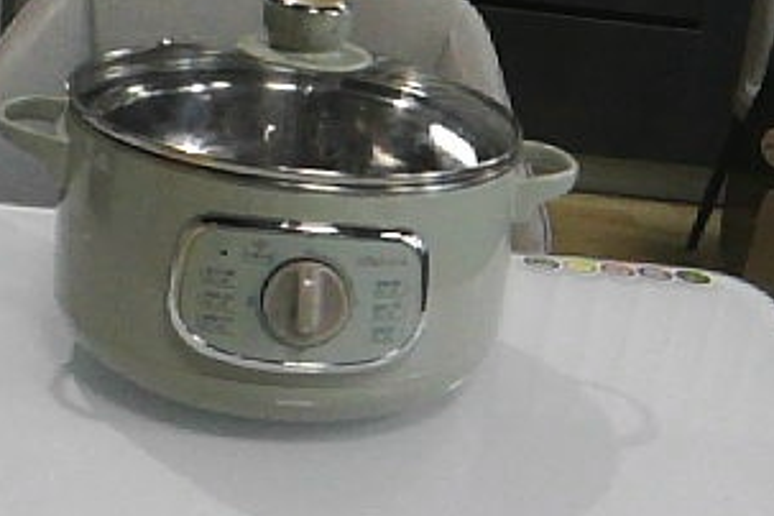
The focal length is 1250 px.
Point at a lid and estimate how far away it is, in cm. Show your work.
Position in the image: (376, 129)
Edges: (73, 100), (518, 140)
Size in the image = √((518 - 73)² + (140 - 100)²) = 447 px
Real size ≈ 22.4 cm
Depth = focal length × real size / size in the image = 1250 × 22.4 / 447 = 62.6 cm
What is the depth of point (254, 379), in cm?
59.5
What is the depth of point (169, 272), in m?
0.582
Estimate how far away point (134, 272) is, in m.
0.595
